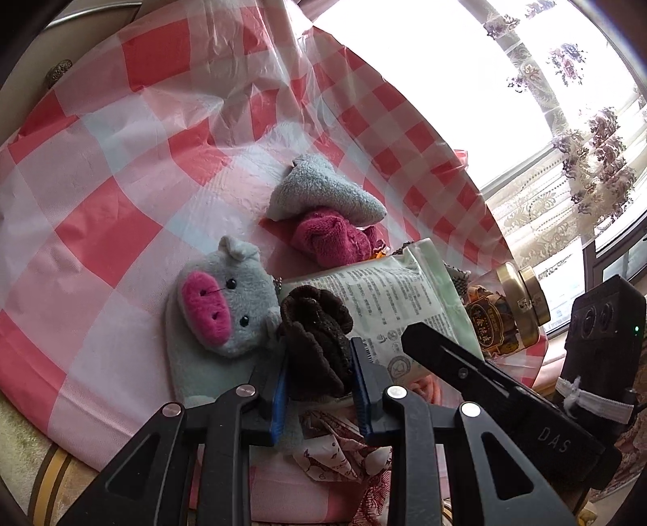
### distance camera the point at (409, 368)
Measured from the camera, the point at (409, 368) is 5.3 inches away.

### Distance of the point at (197, 217) from the lens?
As far as I can tell, the point at (197, 217) is 6.4 inches from the camera.

### Depth-wise, the grey plush pig located at (226, 299) or the magenta knit located at (332, 238): which comes first?
Weighing the grey plush pig located at (226, 299) against the magenta knit located at (332, 238) for camera distance, the nearer is the grey plush pig.

### What's the distance to the point at (168, 381) from the camera position?
The point at (168, 381) has a depth from the camera of 4.1 inches.

